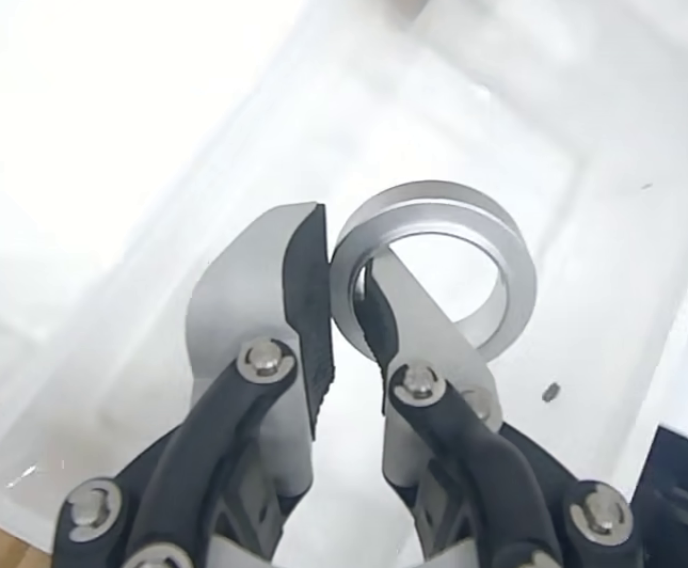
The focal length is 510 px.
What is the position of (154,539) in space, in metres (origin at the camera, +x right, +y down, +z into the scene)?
(-0.025, 0.034, 0.067)

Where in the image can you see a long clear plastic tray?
(179, 198)

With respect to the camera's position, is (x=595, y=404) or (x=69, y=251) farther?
(x=595, y=404)

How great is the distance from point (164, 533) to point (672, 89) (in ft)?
1.395

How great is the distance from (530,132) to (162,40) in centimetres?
23.0

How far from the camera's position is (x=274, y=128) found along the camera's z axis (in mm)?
278

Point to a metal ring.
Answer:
[442,202]

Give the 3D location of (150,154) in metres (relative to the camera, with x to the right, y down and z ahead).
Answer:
(-0.102, -0.068, 0.262)

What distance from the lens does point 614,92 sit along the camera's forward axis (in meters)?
0.344

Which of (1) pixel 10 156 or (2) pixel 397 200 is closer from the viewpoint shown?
(2) pixel 397 200

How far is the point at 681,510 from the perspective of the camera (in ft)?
2.184

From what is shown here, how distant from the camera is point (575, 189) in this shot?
1.084ft

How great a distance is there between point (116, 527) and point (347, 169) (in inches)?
9.49

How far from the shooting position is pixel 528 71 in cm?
32.7

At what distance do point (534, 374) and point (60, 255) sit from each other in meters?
0.271

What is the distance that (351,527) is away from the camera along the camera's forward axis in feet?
0.904

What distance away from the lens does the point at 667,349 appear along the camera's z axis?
0.339m

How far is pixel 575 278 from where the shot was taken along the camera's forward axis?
32.4 centimetres

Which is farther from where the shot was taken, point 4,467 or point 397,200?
point 4,467
